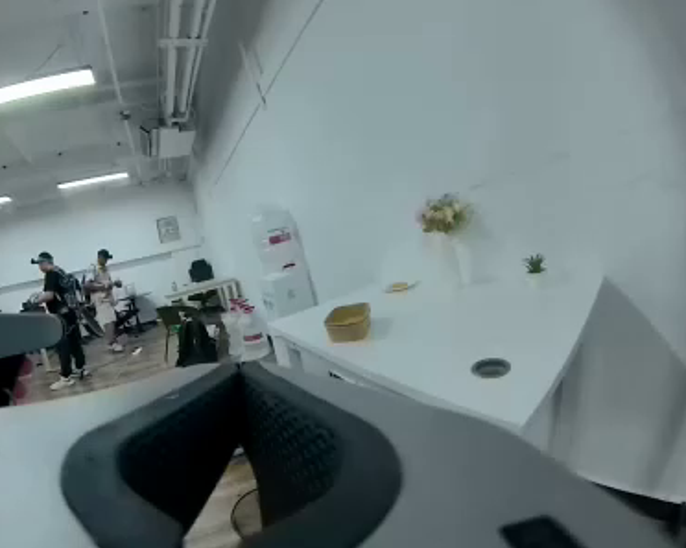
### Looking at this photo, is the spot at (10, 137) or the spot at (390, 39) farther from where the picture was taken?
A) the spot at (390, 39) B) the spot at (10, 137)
B

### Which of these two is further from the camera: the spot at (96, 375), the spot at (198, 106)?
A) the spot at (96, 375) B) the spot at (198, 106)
B

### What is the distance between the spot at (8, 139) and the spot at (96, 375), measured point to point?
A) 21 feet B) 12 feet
B

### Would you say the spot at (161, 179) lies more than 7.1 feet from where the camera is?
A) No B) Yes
B

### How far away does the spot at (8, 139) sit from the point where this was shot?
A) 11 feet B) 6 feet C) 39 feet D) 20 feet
B

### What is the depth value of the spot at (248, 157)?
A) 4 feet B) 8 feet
B

